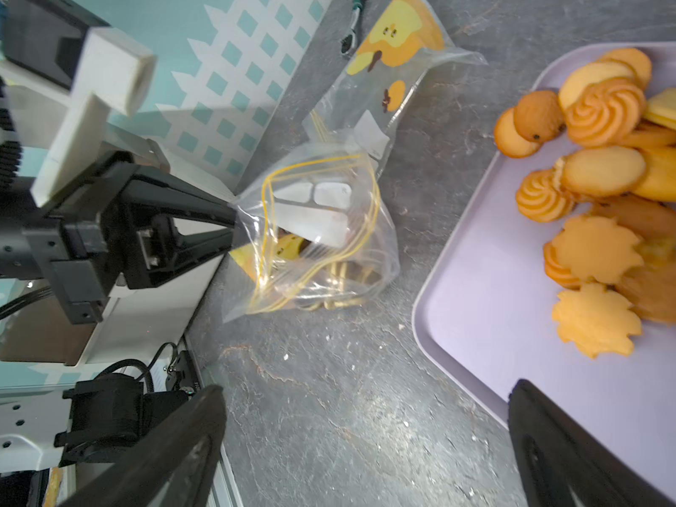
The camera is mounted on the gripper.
The ziploc bag located at (407, 44) is fixed in place; which horizontal direction should the purple tray located at (669, 410) be shifted to reach it? -> left
If the gripper travels 8 centimetres the way it's pointing, do its fingertips pass the point level with the purple tray located at (669, 410)? Write 1 for yes and 0 for no. -> 1
In screen terms, is the purple tray located at (669, 410) up or down from the ziploc bag located at (407, 44)? -> down
Look at the ziploc bag located at (407, 44). Is the purple tray located at (669, 410) closer to the camera than that, or farther? -> closer
